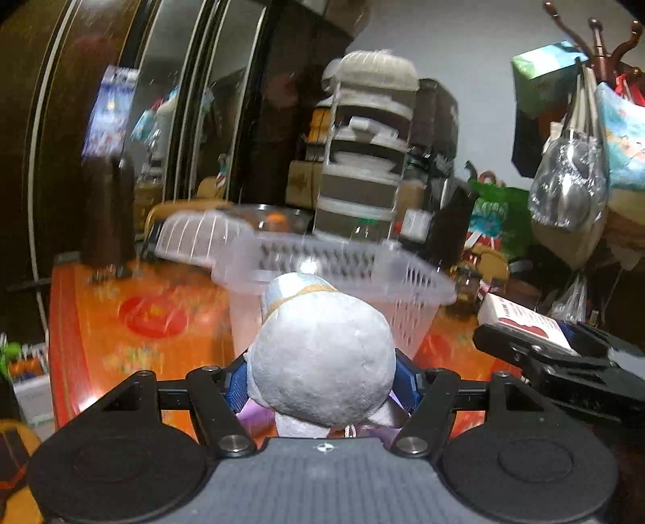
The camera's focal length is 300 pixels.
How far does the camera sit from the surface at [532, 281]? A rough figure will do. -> It's roughly 93 cm from the lens.
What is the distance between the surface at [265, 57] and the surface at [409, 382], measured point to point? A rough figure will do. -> They're about 156 cm apart.
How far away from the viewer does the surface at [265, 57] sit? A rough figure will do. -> Around 113 cm.
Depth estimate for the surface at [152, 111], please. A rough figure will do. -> Maybe 187 cm.
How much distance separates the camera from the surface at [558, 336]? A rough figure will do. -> About 17 cm from the camera.
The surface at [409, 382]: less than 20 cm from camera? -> Yes
